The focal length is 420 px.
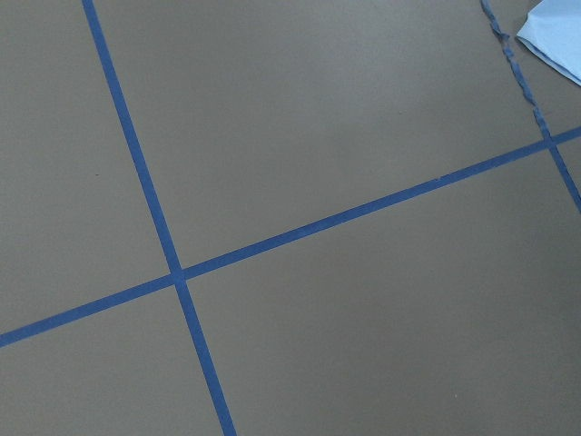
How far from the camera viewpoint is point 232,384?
1.210 feet

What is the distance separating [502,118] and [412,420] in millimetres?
314

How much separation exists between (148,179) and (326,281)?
19.1 centimetres

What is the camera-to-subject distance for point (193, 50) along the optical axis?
42.0 centimetres

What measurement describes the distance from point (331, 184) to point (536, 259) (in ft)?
0.710

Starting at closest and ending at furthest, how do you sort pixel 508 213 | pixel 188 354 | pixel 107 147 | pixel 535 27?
pixel 188 354
pixel 107 147
pixel 508 213
pixel 535 27

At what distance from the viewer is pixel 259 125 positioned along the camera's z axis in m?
0.413

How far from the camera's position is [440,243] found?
1.349 feet

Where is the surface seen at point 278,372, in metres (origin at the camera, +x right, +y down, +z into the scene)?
(-0.011, 0.135, 0.374)

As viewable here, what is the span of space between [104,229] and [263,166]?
15.6cm

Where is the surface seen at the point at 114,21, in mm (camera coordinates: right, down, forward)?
(-174, -197, 416)

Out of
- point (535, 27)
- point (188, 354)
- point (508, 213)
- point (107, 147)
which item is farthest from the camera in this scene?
point (535, 27)

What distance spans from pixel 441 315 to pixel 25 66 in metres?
0.459

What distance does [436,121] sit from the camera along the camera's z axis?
434 mm

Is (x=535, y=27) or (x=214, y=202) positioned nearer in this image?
(x=214, y=202)

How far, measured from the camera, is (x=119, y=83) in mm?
406

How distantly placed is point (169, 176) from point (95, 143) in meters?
0.074

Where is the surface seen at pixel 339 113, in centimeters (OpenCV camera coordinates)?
(4.8, -10.7, 42.4)

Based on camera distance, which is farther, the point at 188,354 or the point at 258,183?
the point at 258,183

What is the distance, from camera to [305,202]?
0.404 m

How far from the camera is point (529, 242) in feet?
1.381

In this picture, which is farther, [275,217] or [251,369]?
[275,217]

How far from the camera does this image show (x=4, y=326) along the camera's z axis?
1.173ft
